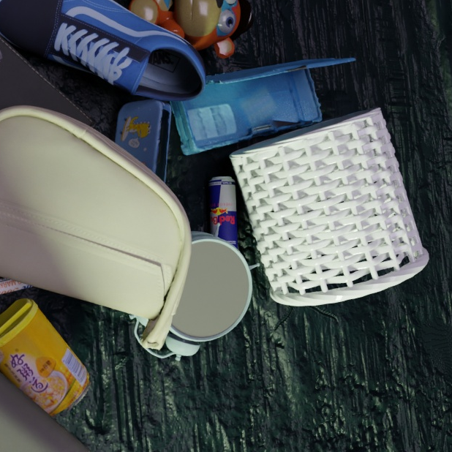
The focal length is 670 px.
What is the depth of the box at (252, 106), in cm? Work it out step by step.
Opposite edges: (171, 107), (355, 60)
Actual size ≈ 23.4 cm
Size in pixels = √((355 - 171)² + (107 - 60)²) = 190 px
Depth = focal length × actual size / size in pixels = 670 × 23.4 / 190 = 82.5 cm
